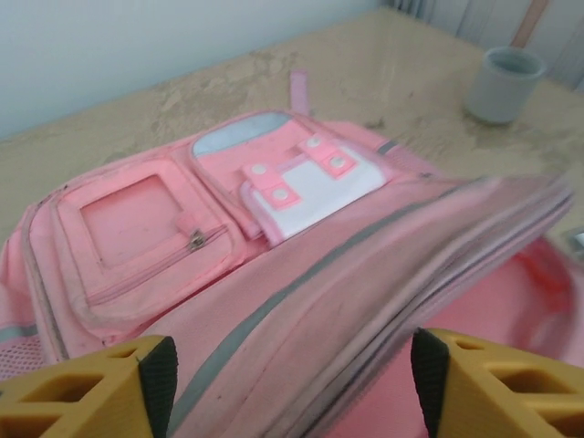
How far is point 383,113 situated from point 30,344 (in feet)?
1.55

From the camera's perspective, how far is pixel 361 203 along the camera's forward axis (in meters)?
0.28

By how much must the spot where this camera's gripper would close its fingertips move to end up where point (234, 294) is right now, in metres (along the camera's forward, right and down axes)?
(0.131, -0.036, 0.013)

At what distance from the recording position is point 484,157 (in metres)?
0.45

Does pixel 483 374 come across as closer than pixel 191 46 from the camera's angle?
Yes

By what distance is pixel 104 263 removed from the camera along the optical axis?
26.0cm

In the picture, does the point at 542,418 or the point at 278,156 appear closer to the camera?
the point at 542,418

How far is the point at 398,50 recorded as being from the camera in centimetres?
62.6

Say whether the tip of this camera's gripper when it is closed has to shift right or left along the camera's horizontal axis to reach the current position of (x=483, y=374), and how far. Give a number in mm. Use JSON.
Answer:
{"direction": "right", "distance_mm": 35}

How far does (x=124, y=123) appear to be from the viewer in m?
0.48

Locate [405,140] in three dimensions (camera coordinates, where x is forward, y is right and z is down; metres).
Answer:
(0.471, 0.154, -0.104)

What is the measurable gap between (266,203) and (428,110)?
0.35m

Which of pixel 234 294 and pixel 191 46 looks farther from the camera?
pixel 191 46

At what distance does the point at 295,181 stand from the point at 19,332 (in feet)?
0.76

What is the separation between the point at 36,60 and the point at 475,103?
59.4 centimetres

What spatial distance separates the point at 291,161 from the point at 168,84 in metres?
0.33

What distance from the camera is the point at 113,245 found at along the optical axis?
0.27m

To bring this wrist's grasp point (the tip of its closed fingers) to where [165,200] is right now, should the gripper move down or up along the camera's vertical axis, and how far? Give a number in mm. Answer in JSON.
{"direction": "up", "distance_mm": 50}

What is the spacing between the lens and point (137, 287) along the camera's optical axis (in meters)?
0.24

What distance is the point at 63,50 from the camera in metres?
0.48

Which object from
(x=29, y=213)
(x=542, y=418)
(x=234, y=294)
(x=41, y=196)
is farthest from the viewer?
(x=41, y=196)

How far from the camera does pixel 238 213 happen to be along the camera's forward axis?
0.28 m

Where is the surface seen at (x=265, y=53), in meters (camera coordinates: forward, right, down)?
(0.609, -0.039, -0.283)

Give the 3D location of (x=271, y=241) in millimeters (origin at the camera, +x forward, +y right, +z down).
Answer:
(269, -13, 17)

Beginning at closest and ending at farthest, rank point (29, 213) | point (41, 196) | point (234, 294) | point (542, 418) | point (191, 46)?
point (542, 418), point (234, 294), point (29, 213), point (41, 196), point (191, 46)

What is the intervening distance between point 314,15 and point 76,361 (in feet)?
2.41

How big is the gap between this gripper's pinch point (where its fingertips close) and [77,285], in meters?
0.21
